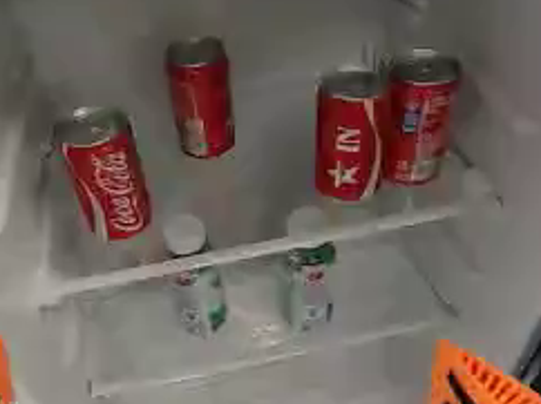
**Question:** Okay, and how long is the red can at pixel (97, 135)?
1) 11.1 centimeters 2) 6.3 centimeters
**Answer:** 1)

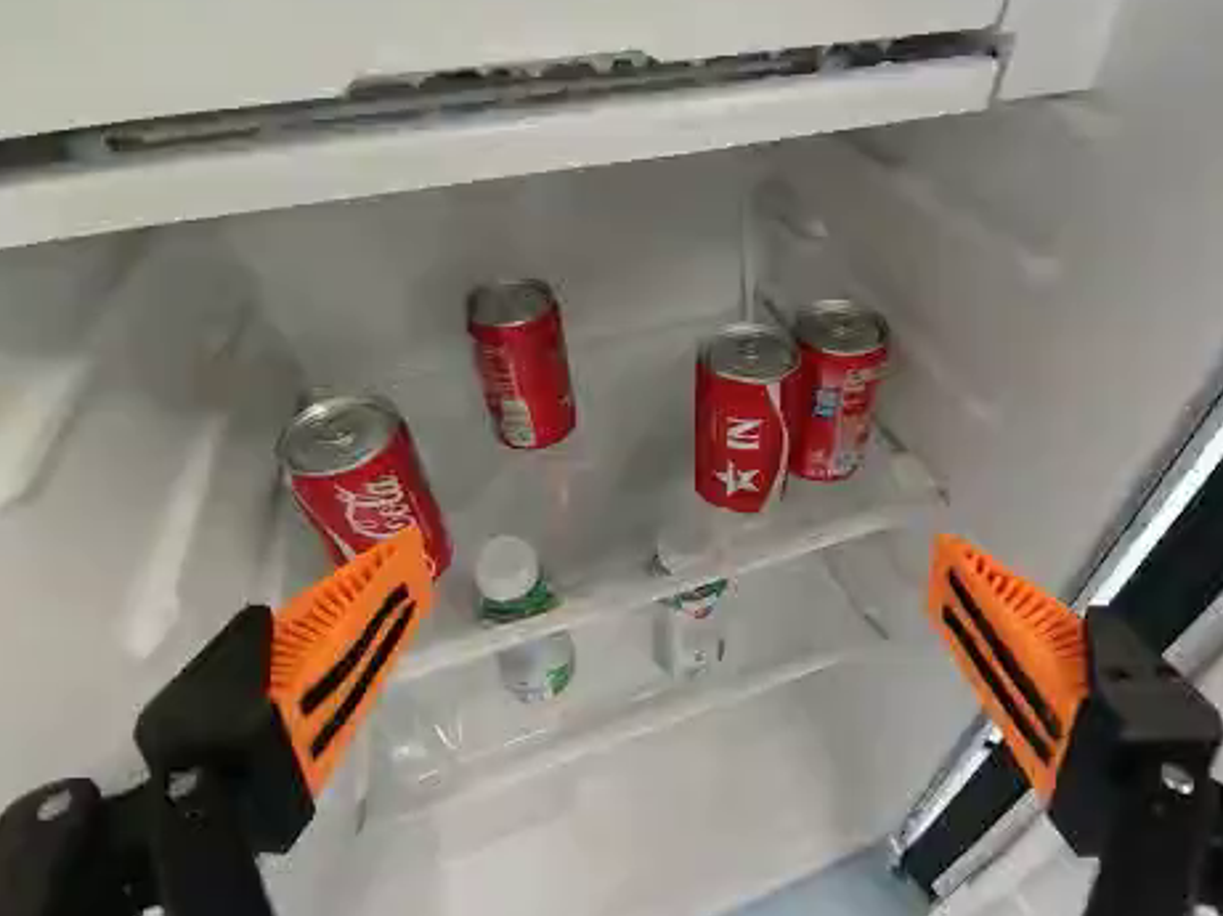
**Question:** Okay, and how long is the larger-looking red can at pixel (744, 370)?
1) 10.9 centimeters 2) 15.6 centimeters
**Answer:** 1)

